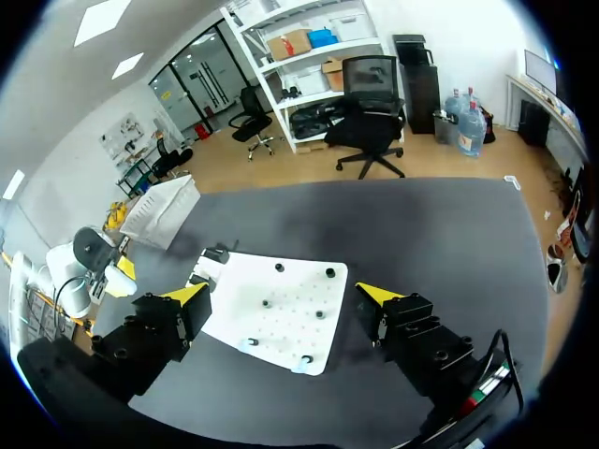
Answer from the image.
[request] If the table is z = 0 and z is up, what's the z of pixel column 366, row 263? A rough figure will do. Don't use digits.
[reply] Zero millimetres
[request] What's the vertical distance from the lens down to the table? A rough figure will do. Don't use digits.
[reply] Two hundred fifty-nine millimetres
